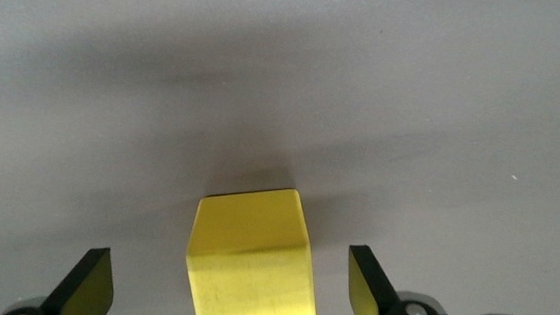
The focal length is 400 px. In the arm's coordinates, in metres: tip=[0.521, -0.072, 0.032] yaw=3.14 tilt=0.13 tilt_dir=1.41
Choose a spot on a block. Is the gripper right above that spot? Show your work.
Block: at (252, 284)
Spot straight below the gripper: (230, 254)
Offset right in the image ≈ 0.009 m
Offset up in the image ≈ -0.011 m
Image right, in the arm's axes = (cos(yaw), sin(yaw)) = (cos(3.14), sin(3.14)) = (-1.000, 0.002)
Image up, in the arm's axes = (-sin(yaw), cos(yaw)) = (-0.002, -1.000)
Move = offset right × image right + offset up × image up = 0.009 × (-1.000, 0.002) + (-0.011) × (-0.002, -1.000) = (-0.009, 0.011) m
Target = tip + move = (0.521, -0.072) + (-0.009, 0.011) = (0.512, -0.061) m
Length of the move = √((-0.009)² + 0.011²) = 0.014 m
Lined up (within 0.02 m)? 0.014 < 0.02, so yes
